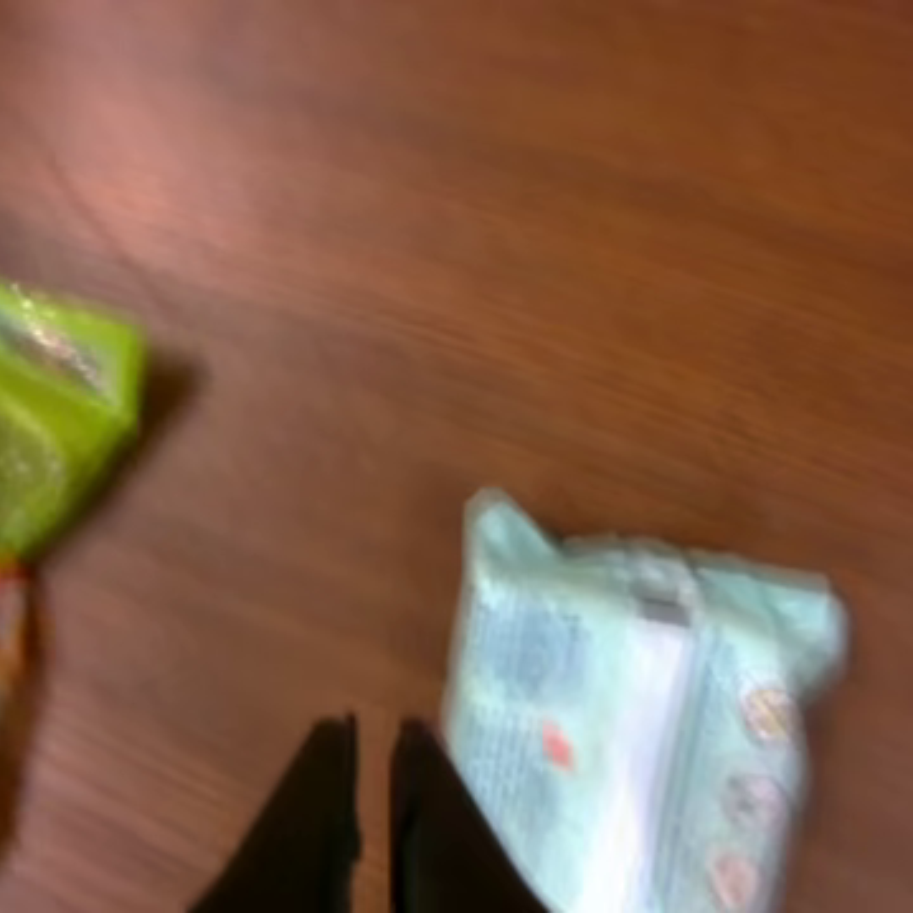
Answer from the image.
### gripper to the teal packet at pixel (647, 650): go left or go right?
Right

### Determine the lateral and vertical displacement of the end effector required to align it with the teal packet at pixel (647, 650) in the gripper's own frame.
0.061 m right / 0.044 m down

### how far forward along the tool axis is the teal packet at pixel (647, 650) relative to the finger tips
0.077 m

